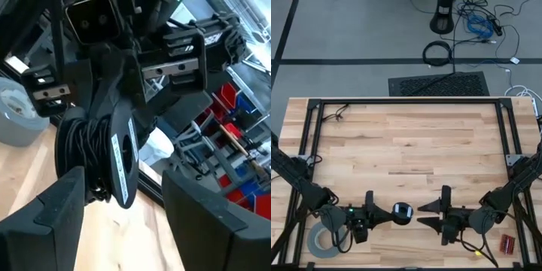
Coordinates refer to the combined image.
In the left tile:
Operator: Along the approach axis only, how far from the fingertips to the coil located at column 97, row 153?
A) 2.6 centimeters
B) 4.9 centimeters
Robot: A
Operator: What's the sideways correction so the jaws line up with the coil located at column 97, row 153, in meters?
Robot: 0.013 meters left
